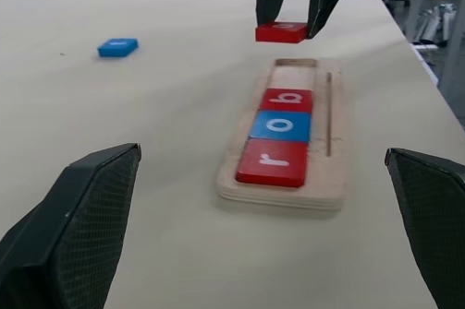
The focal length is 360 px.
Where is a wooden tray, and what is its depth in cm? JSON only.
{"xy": [323, 191], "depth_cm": 15.5}
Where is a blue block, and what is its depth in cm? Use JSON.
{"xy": [273, 124], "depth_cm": 19.6}
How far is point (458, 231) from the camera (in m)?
0.070
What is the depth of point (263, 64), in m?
0.275
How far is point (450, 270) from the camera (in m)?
0.072
